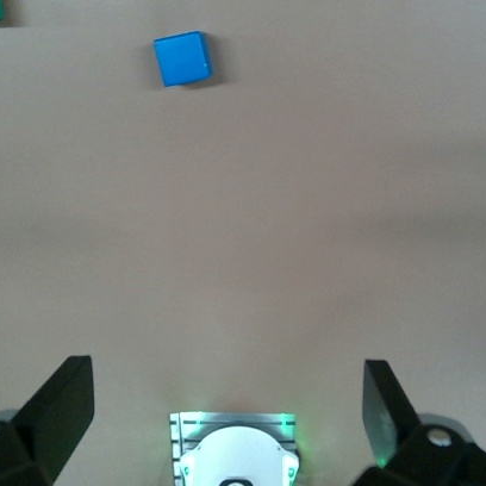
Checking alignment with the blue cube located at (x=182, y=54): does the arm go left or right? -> left
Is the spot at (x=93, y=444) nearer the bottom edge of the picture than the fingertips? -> yes
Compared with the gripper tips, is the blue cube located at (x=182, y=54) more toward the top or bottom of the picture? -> top
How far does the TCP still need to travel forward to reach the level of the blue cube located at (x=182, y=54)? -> 34.5 cm
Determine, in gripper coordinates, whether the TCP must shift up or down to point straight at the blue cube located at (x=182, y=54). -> up
